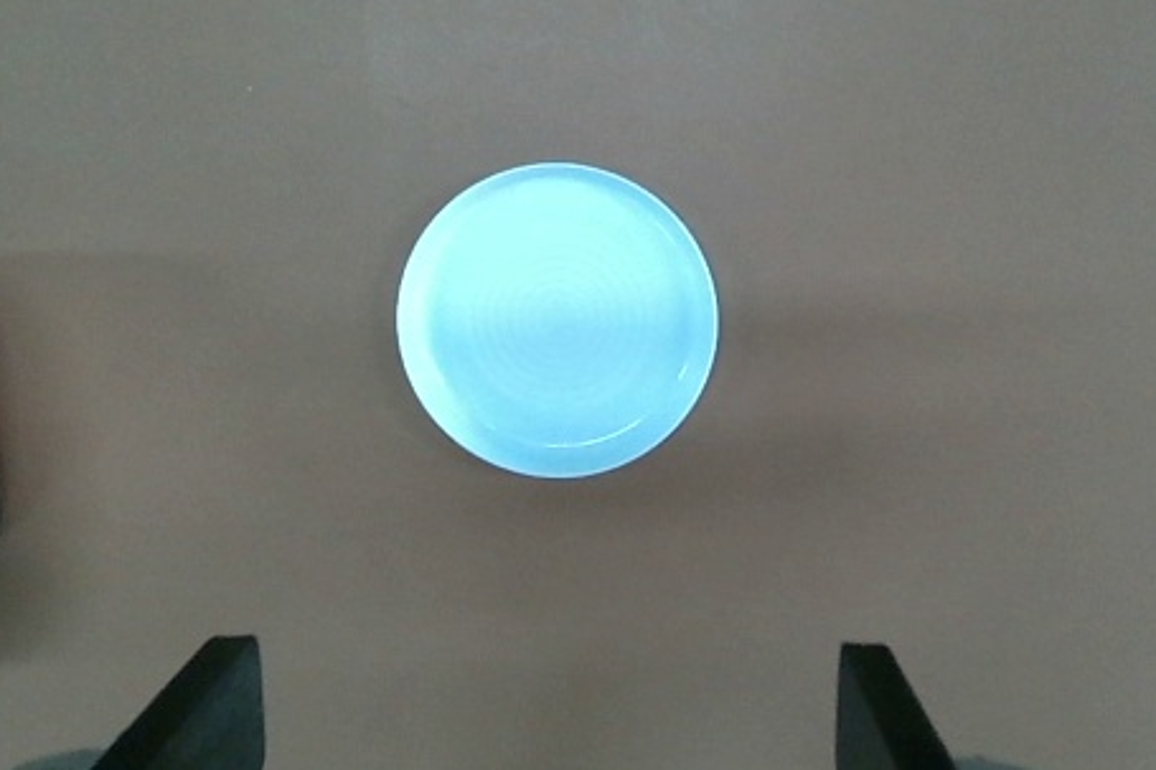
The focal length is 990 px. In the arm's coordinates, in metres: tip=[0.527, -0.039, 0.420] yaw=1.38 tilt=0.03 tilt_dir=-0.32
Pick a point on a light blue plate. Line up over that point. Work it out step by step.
Light blue plate: at (557, 311)
Going straight down, the gripper lands at: (601, 305)
Gap right in the image ≈ -0.026 m
Gap up in the image ≈ -0.003 m
Image right, in the arm's axes = (cos(yaw), sin(yaw)) = (cos(1.38), sin(1.38)) = (0.190, 0.982)
Image up, in the arm's axes = (-sin(yaw), cos(yaw)) = (-0.982, 0.190)
Move = gap right × image right + gap up × image up = -0.026 × (0.190, 0.982) + (-0.003) × (-0.982, 0.190) = (-0.002, -0.026) m
New position = tip + move = (0.527, -0.039) + (-0.002, -0.026) = (0.525, -0.065) m
Length of the move = √((-0.002)² + (-0.026)²) = 0.026 m
Lined up before the move (within 0.02 m)? 0.026 ≥ 0.02, so no
